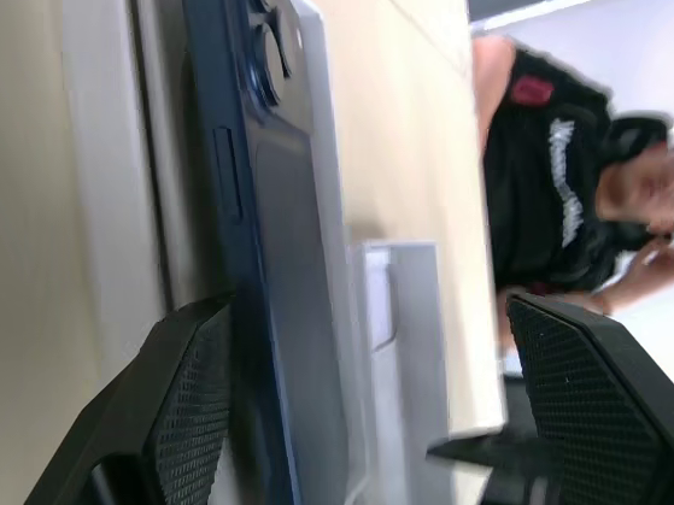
Is the spot at (406, 483) or the spot at (232, 15) the nearer one? Use a full sentence. -> Comparing how far the spot at (406, 483) and the spot at (232, 15) are from the camera, the nearer is the spot at (232, 15).
The spot at (204, 342) and the spot at (36, 289): distance? Use a full sentence. -> The estimated distance from the spot at (36, 289) to the spot at (204, 342) is 1.5 inches.
I want to know how far the spot at (610, 227) is from the camera. Use a full sentence. -> From where the picture was taken, the spot at (610, 227) is about 38.1 inches away.
If you measured straight from the spot at (37, 266) to the spot at (610, 227) with a ruler, what would you get? Use a full sentence. -> A straight line from the spot at (37, 266) to the spot at (610, 227) would be 42.3 inches long.
Estimate the camera's range to the spot at (204, 342). Tell me briefly. -> The spot at (204, 342) sits 3.1 inches from the camera.
Give me the range from the camera to the spot at (210, 475). Use a full sentence. -> Relative to the camera, the spot at (210, 475) sits at a depth of 3.1 inches.
depth from camera for the spot at (37, 266)
Tell me briefly. -> The scene depth at the spot at (37, 266) is 3.5 inches.
